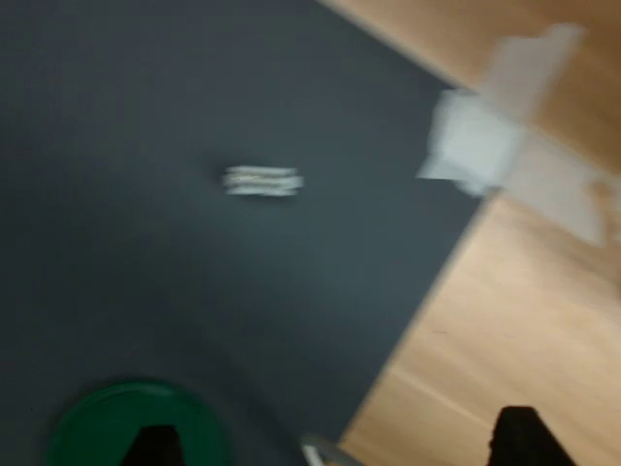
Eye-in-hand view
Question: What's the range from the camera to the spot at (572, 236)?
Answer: 29.4 cm

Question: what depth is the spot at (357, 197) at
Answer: 28.4 cm

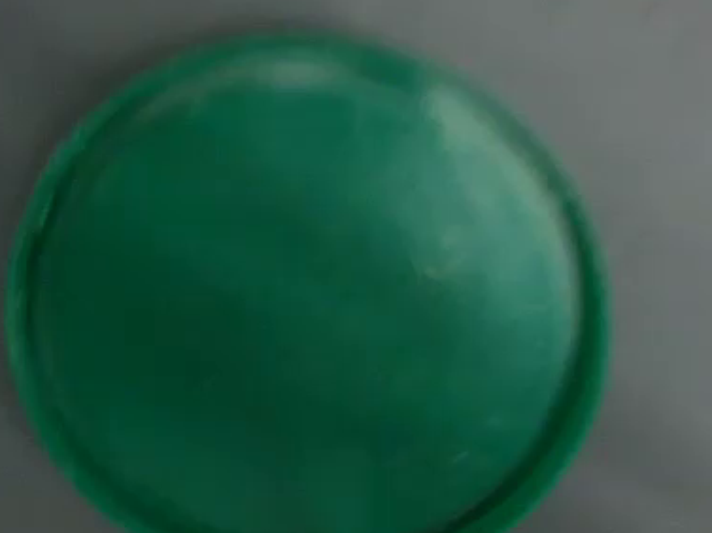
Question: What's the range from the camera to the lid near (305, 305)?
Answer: 17.3 cm

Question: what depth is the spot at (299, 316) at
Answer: 17.4 cm

